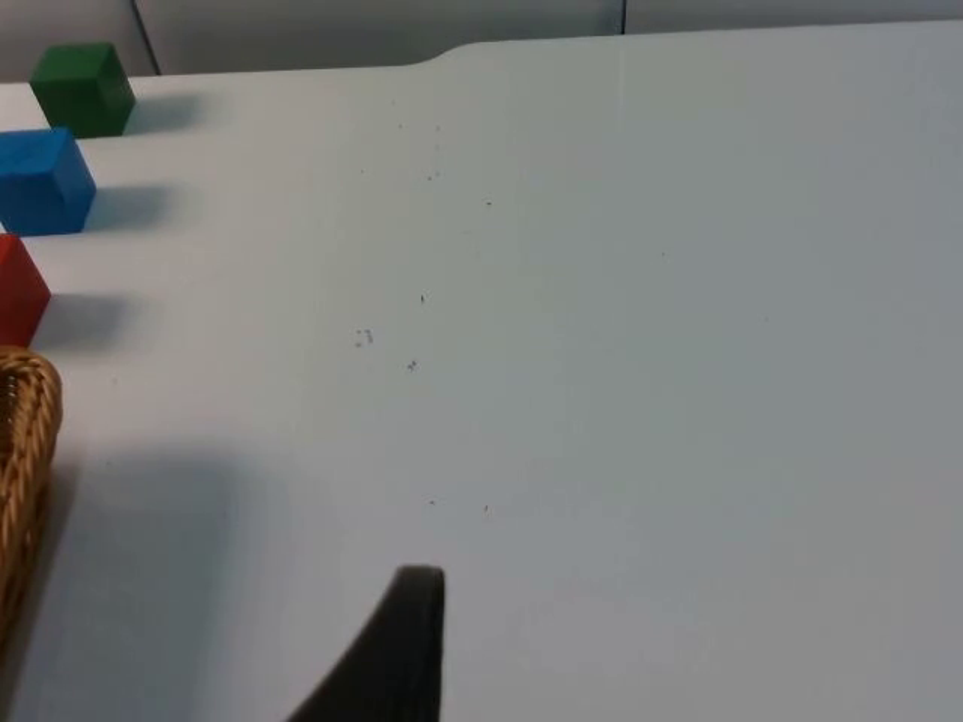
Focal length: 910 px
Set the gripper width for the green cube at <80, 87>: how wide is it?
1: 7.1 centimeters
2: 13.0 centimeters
1
